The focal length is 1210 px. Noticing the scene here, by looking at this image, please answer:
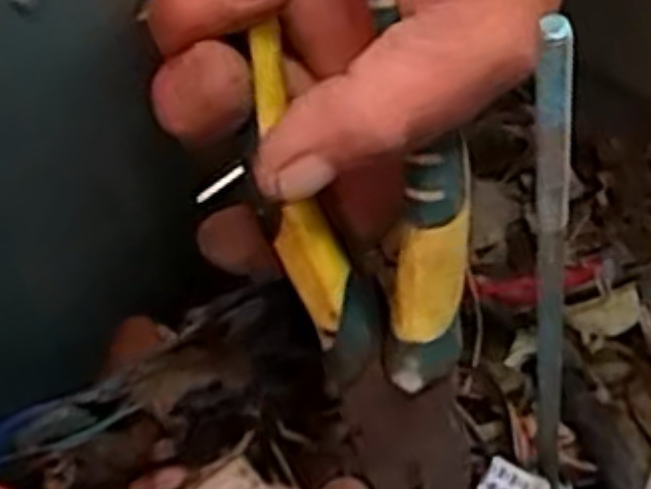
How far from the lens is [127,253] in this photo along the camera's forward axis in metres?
0.421

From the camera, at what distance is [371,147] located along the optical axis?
0.936 feet

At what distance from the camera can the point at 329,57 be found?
0.327 m

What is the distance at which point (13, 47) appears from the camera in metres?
0.354

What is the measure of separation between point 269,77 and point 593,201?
21.4cm

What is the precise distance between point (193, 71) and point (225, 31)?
1.2 centimetres

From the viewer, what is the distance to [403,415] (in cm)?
32.8

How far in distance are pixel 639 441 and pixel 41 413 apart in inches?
8.99

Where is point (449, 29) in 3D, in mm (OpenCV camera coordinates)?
(28, -48, 272)

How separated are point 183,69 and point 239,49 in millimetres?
14

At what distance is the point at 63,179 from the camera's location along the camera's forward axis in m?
0.386

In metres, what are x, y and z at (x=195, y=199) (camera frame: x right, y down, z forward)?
(-0.043, -0.015, 0.438)

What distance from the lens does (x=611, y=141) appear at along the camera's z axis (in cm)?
49.4

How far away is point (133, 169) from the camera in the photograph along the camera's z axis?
0.404 m

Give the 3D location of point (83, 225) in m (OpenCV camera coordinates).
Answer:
(-0.072, -0.005, 0.400)

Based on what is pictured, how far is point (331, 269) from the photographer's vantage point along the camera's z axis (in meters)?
0.323
